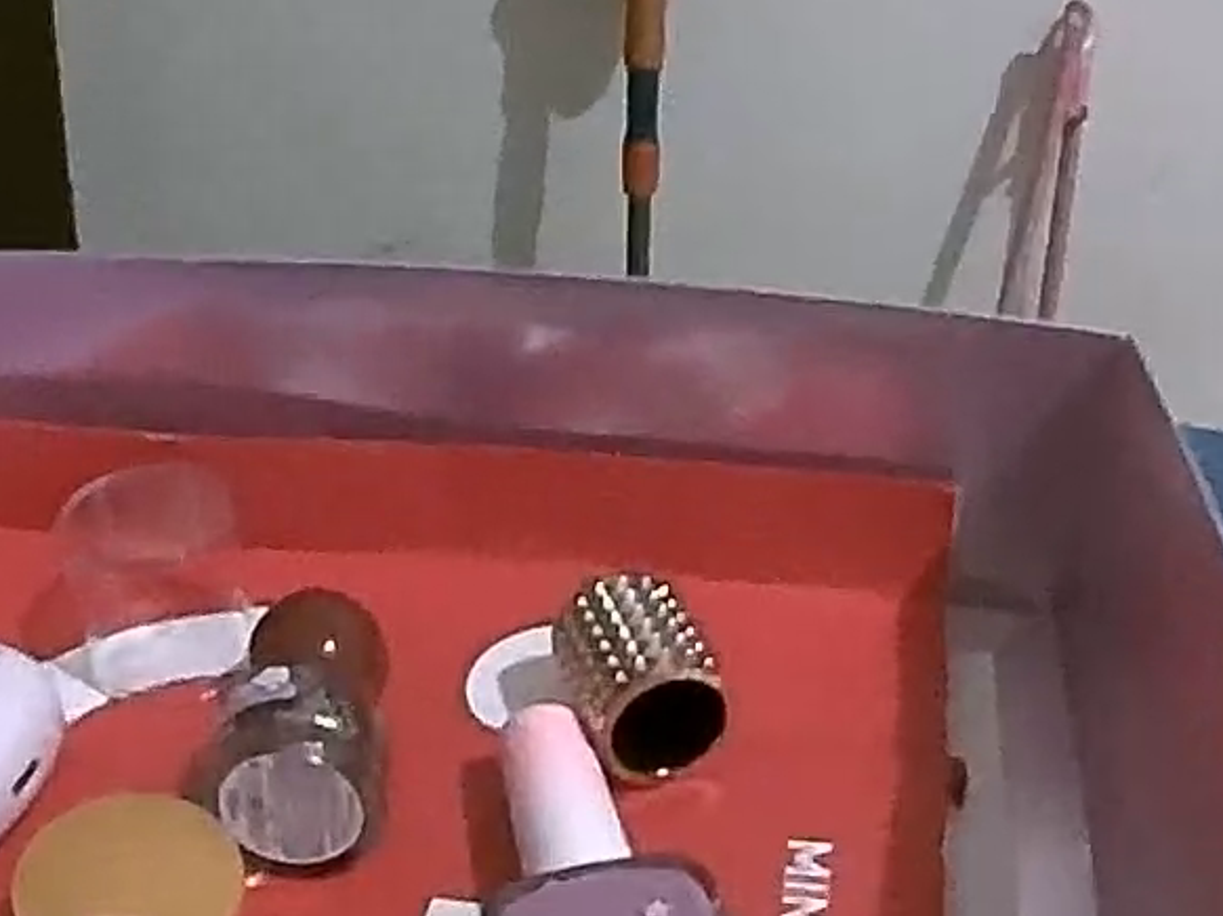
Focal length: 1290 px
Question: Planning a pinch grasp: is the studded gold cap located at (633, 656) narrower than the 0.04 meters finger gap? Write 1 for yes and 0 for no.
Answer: 1

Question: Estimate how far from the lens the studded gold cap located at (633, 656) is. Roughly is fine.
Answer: approximately 22 centimeters

